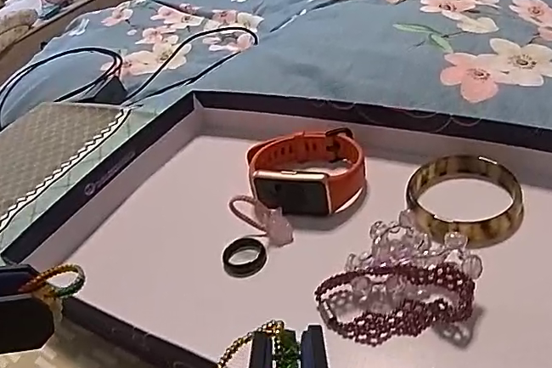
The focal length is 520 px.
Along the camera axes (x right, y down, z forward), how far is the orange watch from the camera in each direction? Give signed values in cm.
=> 0.7, -1.4, 27.3
